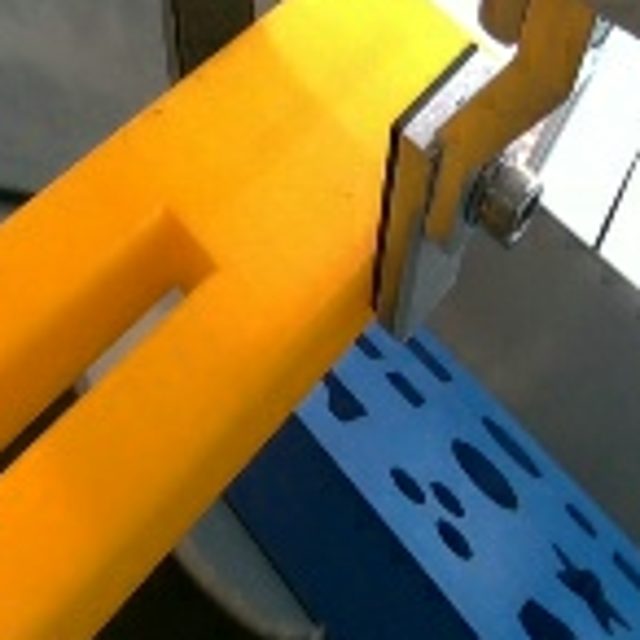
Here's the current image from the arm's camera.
Q: how far away is pixel 32,330 from the camera in this shot
A: 11.0 cm.
Q: how far away is pixel 181,76 from the camera in this shot
A: 14.4 cm.
Q: how far away is pixel 103,216 from the camera in this shot
A: 11.9 cm.
Q: how far away is pixel 423,409 from the camera in this shot
A: 39.2 cm.
Q: how far away is pixel 177,488 from the camera in this shot
A: 10.3 cm.
